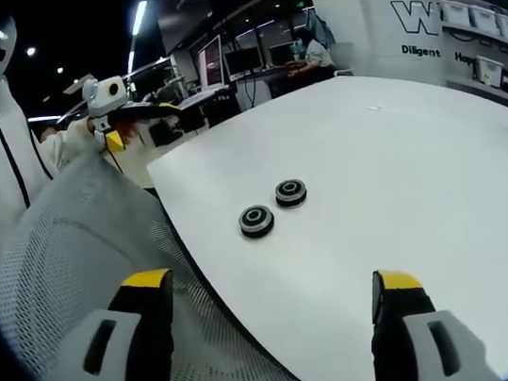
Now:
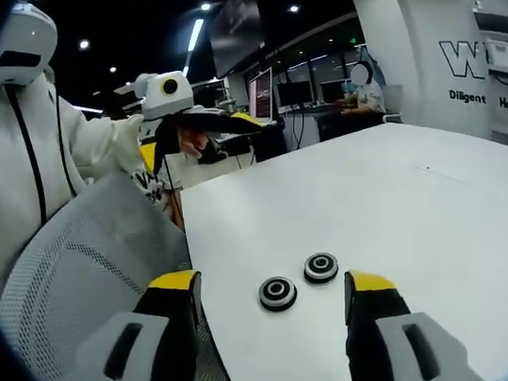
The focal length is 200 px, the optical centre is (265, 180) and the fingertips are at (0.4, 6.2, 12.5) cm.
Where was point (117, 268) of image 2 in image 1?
[103, 236]
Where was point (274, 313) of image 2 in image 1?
[255, 239]
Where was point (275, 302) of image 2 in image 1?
[254, 227]
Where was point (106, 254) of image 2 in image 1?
[90, 225]
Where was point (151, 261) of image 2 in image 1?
[132, 227]
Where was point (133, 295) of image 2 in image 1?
[121, 259]
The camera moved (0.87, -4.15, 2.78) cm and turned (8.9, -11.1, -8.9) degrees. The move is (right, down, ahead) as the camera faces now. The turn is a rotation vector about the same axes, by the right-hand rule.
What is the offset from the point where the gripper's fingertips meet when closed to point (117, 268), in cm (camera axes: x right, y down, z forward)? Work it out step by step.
Same point in image 1: (103, 236)
Lens distortion: too large to triangulate
Depth by eye ≈ 17.2 cm
Right of the camera ≈ -17.5 cm
Down from the camera ≈ 10.4 cm
From the fingertips = (right, down, depth) - fingertips = (-17.5, 10.4, 17.2) - (0.4, 6.2, 12.5) = (-17.9, 4.2, 4.7) cm
Between the fingers? no
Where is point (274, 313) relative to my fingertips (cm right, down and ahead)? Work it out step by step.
Same point in image 1: (255, 239)
Lens distortion: too large to triangulate
Depth by eye ≈ 19.3 cm
Right of the camera ≈ 1.1 cm
Down from the camera ≈ 15.3 cm
From the fingertips = (right, down, depth) - fingertips = (1.1, 15.3, 19.3) - (0.4, 6.2, 12.5) = (0.7, 9.1, 6.8) cm
Between the fingers? no
